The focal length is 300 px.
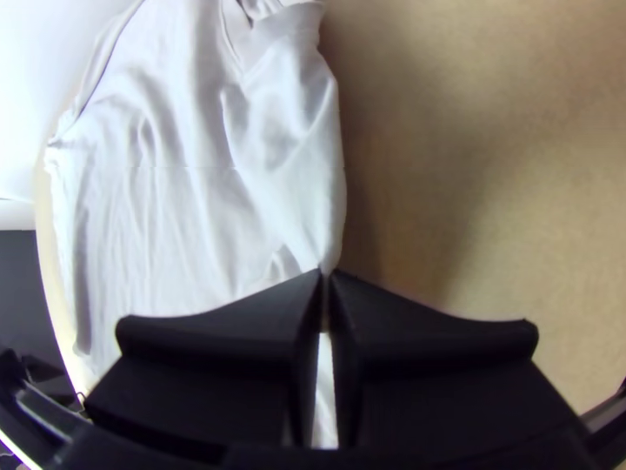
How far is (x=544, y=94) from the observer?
10.3 centimetres

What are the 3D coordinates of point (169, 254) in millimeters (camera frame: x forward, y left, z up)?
(232, 121, -19)

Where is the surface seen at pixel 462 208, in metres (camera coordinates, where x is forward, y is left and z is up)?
(0.131, -0.071, 0.011)

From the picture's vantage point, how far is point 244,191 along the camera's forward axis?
17.6 centimetres

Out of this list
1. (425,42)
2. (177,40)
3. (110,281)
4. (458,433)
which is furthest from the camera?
(110,281)

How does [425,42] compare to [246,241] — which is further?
[246,241]

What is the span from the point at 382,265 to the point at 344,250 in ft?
0.072

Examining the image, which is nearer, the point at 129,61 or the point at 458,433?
the point at 458,433

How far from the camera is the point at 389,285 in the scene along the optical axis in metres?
0.151

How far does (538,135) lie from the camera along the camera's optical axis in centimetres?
10.8

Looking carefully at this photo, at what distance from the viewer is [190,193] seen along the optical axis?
212 millimetres

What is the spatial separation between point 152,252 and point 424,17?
27.7 cm

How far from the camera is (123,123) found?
26.3 cm

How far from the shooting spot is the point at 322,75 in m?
0.135

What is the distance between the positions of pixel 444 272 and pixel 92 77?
1.731 ft

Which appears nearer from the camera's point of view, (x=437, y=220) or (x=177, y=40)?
(x=437, y=220)

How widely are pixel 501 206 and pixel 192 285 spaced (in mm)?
215

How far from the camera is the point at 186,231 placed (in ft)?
0.716

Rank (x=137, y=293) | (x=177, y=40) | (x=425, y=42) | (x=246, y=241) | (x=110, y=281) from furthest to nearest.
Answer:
(x=110, y=281), (x=137, y=293), (x=177, y=40), (x=246, y=241), (x=425, y=42)

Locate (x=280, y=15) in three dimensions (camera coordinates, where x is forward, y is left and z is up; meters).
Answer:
(0.147, 0.022, 0.134)

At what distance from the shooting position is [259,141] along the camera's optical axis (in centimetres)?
15.6

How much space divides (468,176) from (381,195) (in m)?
0.045

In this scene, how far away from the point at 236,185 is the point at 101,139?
0.266 m
